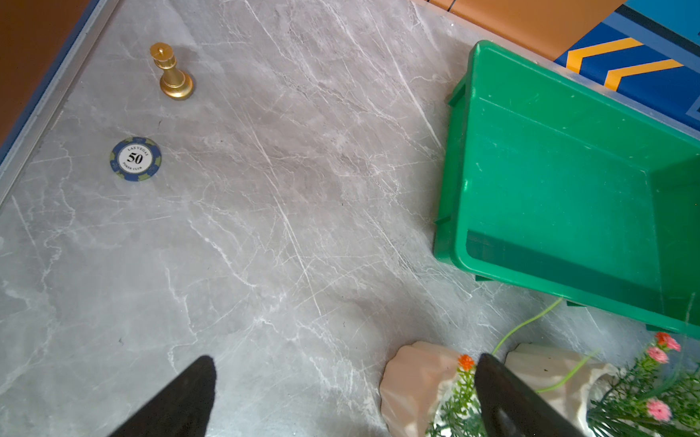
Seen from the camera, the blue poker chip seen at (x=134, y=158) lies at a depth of 244 millimeters.
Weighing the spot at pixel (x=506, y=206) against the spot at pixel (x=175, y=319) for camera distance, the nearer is the spot at pixel (x=175, y=319).
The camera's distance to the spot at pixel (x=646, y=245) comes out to 383 millimeters.
